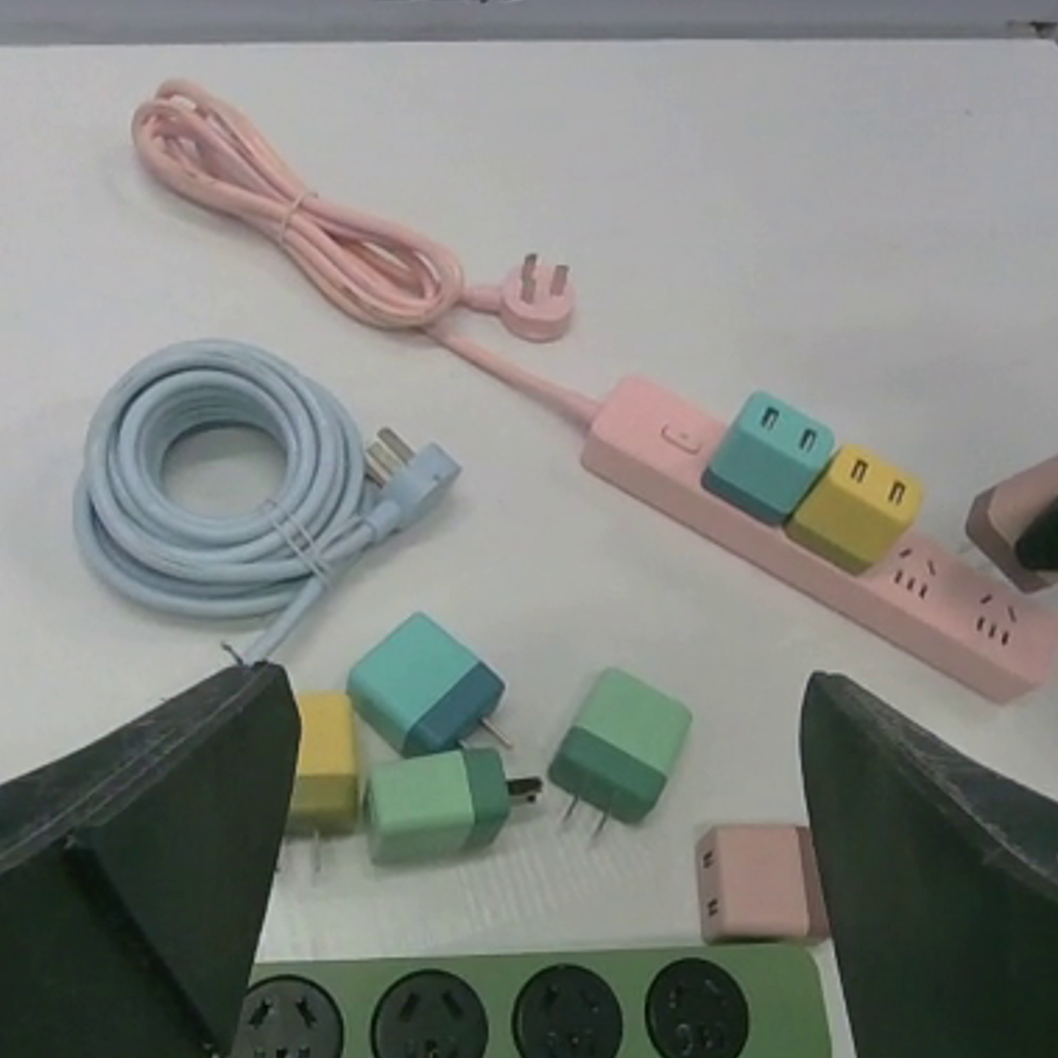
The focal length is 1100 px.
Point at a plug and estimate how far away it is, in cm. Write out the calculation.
Pixel: (540, 297)
Edges: (535, 255), (535, 339)
Size in the image = 339 - 255 = 84 px
Real size ≈ 3.9 cm
Depth = focal length * real size / size in the image = 1100 * 3.9 / 84 = 51.1 cm
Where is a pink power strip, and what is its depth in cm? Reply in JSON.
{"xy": [922, 598], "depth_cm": 48.0}
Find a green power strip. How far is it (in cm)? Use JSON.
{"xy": [459, 1031], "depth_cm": 34.0}
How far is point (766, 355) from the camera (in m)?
0.570
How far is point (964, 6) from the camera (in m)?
0.816
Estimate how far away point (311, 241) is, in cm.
49.9
